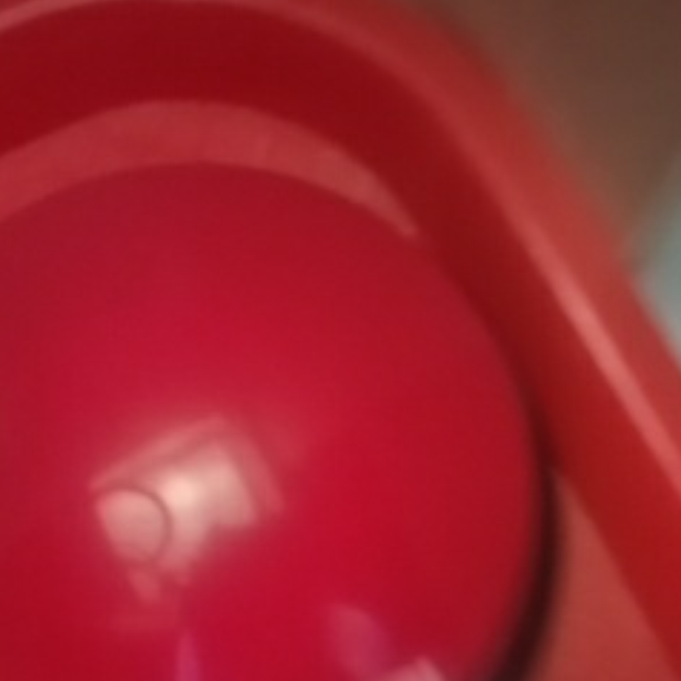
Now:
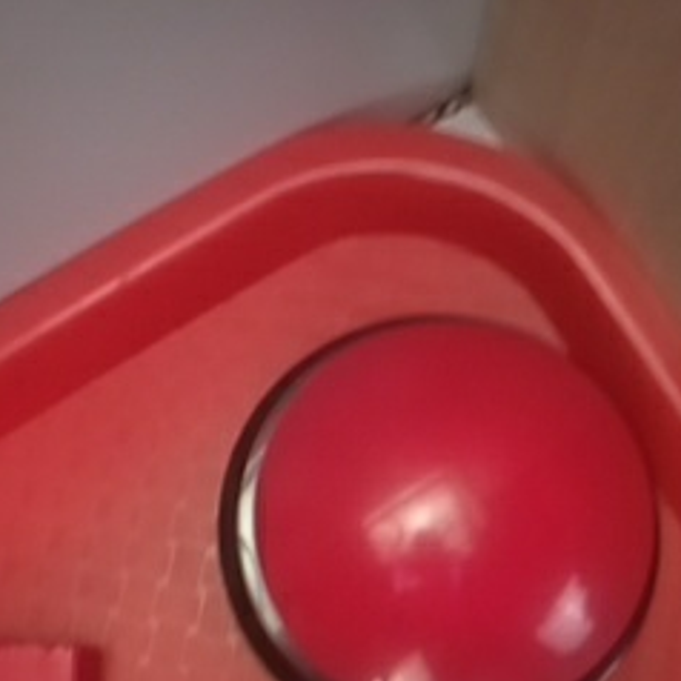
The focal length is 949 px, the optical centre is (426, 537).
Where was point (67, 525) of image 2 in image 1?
out of view
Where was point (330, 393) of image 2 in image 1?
[6, 255]
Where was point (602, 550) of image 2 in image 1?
[438, 533]
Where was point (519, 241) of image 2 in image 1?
[376, 112]
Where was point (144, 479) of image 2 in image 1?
out of view
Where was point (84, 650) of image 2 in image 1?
out of view
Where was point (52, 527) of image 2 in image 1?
out of view
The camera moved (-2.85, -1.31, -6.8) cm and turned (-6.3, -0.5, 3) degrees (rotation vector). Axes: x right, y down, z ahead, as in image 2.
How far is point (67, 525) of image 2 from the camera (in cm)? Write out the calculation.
Match in image 1: out of view, so can't triangulate
Estimated depth ≈ 18.9 cm
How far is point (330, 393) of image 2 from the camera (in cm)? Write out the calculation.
Match in image 1: (6, 255)
Lens distortion: too large to triangulate
Estimated depth ≈ 16.2 cm
